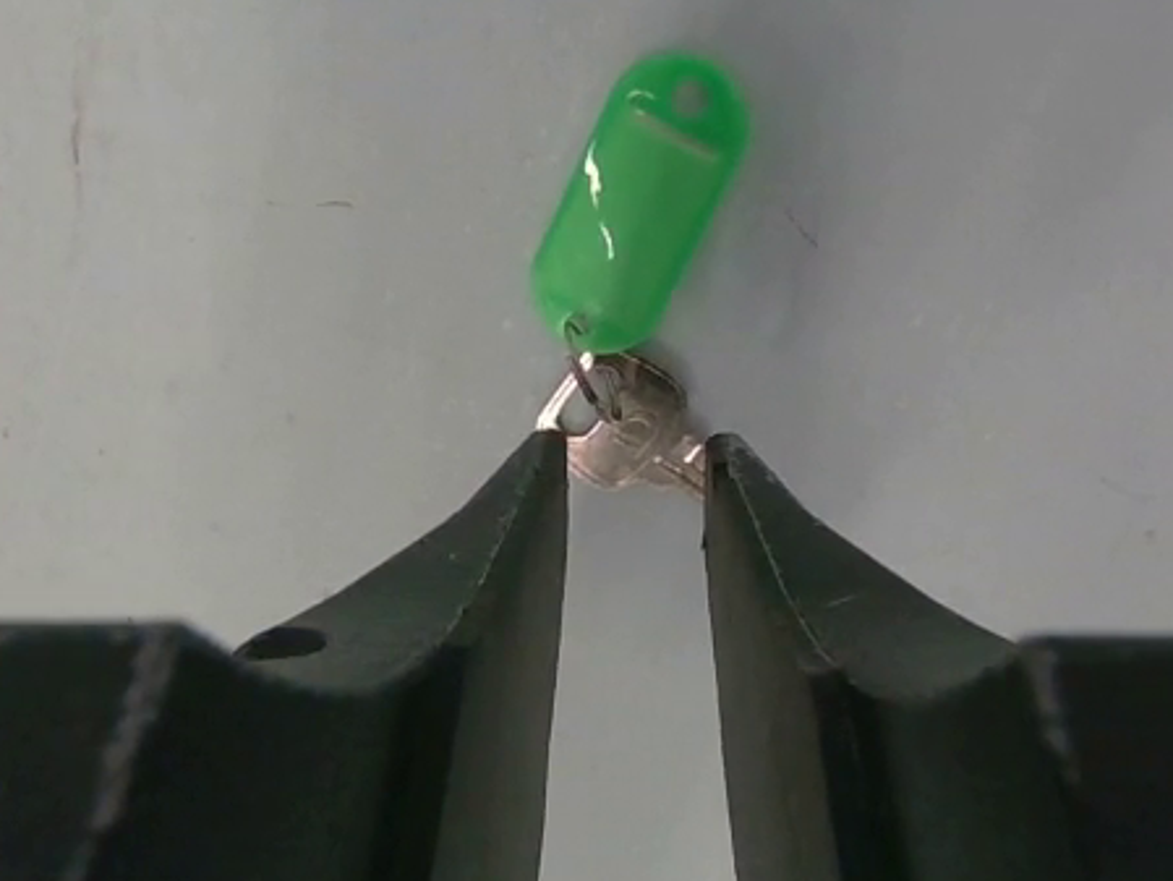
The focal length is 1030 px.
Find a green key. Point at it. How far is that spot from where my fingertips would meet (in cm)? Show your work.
Where the fingertips would meet: at (633, 454), depth ~ 14.9 cm
Green key: at (667, 147), depth ~ 15.5 cm
Forward = object depth - fingertip depth = 15.5 - 14.9 = 0.6 cm
Right of the fingertips ~ 0.5 cm
Down from the fingertips ~ -4.6 cm
Distance = sqrt(forward**2 + right**2 + down**2) = sqrt(0.6**2 + 0.5**2 + (-4.6)**2) = 4.7 cm
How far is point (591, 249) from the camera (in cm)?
16.2
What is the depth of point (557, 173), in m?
0.161
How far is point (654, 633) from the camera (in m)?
0.183
